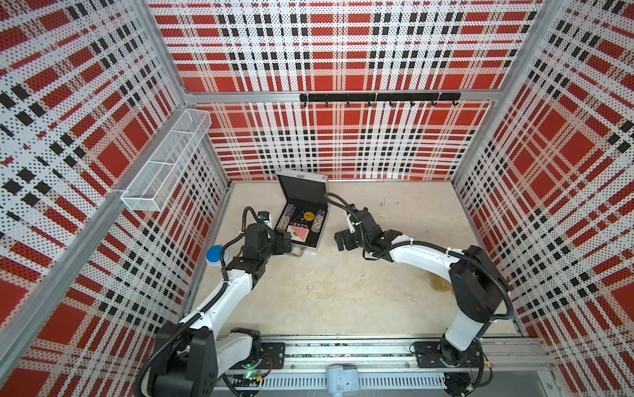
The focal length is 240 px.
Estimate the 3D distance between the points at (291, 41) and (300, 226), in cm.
67.2
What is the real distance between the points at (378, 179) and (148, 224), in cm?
99.5
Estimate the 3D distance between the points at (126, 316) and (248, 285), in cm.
38.8
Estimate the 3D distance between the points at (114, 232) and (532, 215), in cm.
124.3
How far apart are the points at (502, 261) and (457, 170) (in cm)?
47.9
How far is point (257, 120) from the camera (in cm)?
100.8
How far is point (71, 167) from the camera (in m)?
0.529
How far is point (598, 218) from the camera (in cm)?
60.5
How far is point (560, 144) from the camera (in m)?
0.702
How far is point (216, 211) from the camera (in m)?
1.183
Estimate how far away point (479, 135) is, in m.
1.031
